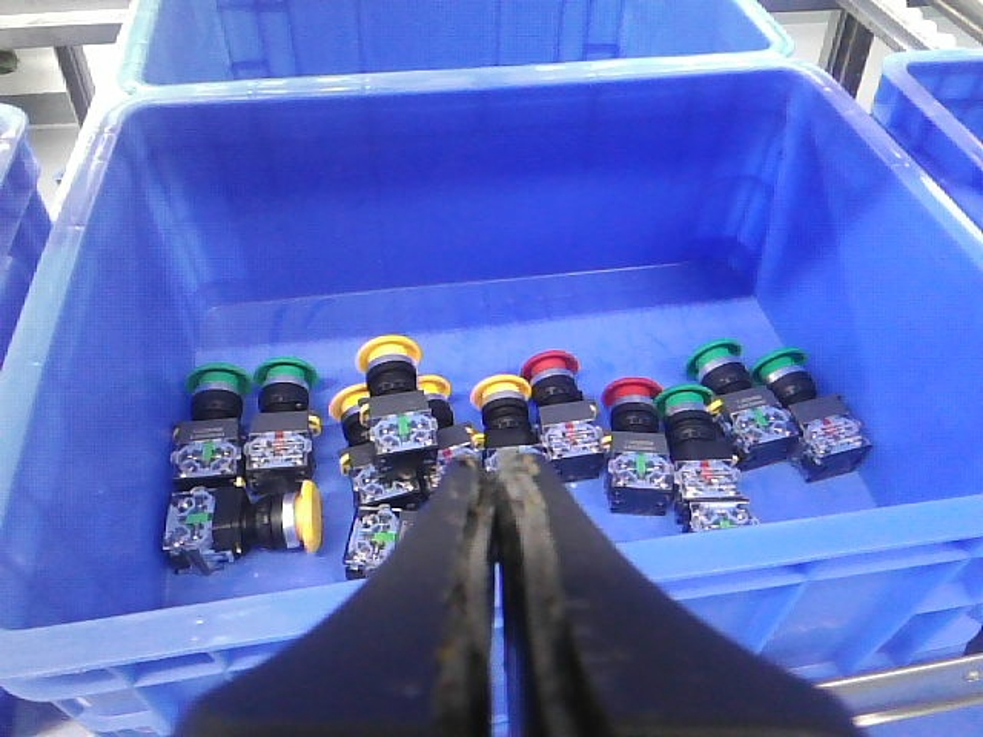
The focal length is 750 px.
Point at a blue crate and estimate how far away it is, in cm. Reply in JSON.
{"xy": [182, 42], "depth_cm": 56.0}
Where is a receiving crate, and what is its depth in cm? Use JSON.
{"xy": [25, 223], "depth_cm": 39.6}
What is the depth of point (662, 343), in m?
0.52
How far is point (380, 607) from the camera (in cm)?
7.3
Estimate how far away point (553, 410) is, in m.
0.45
